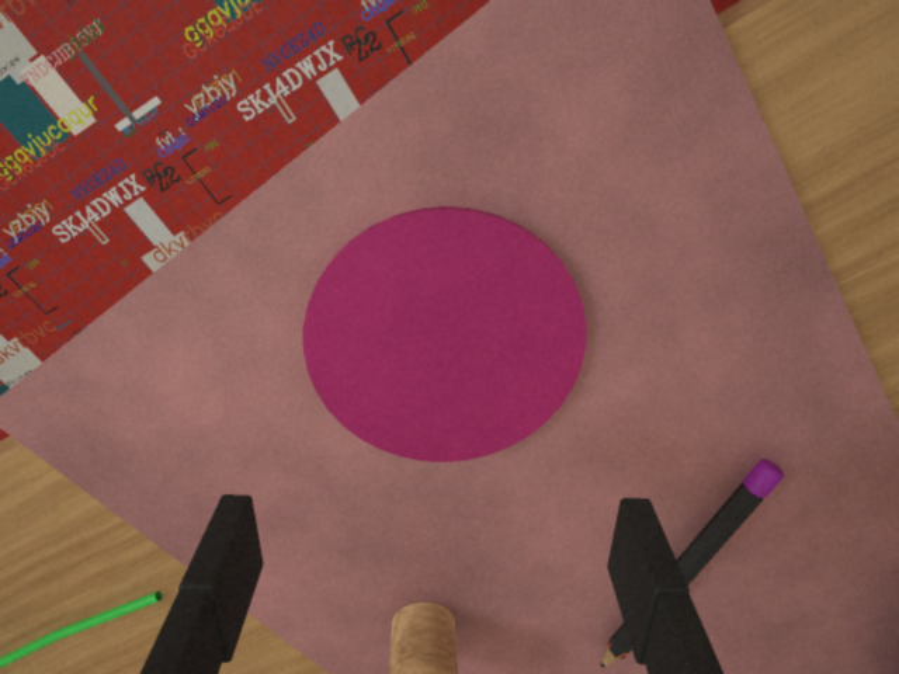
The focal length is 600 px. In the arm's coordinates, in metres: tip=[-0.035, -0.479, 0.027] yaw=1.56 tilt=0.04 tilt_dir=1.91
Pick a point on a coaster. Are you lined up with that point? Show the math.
Coaster: pixel (444, 334)
Where the gripper would land: (430, 355)
Gap right in the image: about 0.005 m
Gap up in the image: about 0.008 m
Image right, in the arm's axes = (cos(yaw), sin(yaw)) = (cos(1.56), sin(1.56)) = (0.011, 1.000)
Image up, in the arm's axes = (-sin(yaw), cos(yaw)) = (-1.000, 0.011)
Move = gap right * image right + gap up * image up = 0.005 * (0.011, 1.000) + 0.008 * (-1.000, 0.011) = (-0.008, 0.005) m
New position = tip + move = (-0.035, -0.479) + (-0.008, 0.005) = (-0.043, -0.474) m
Length of the move = sqrt((-0.008)^2 + 0.005^2) = 0.009 m
Lined up (within 0.02 m)? 0.009 < 0.02, so yes
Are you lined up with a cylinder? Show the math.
Cylinder: pixel (423, 641)
Where the gripper would land: (430, 355)
Gap right in the image: about -0.002 m
Gap up in the image: about -0.129 m
Image right, in the arm's axes = (cos(yaw), sin(yaw)) = (cos(1.56), sin(1.56)) = (0.011, 1.000)
Image up, in the arm's axes = (-sin(yaw), cos(yaw)) = (-1.000, 0.011)
Move = gap right * image right + gap up * image up = -0.002 * (0.011, 1.000) + (-0.129) * (-1.000, 0.011) = (0.129, -0.003) m
New position = tip + move = (-0.035, -0.479) + (0.129, -0.003) = (0.094, -0.482) m
Length of the move = sqrt(0.129^2 + (-0.003)^2) = 0.129 m
Lined up (within 0.02 m)? 0.129 >= 0.02, so no
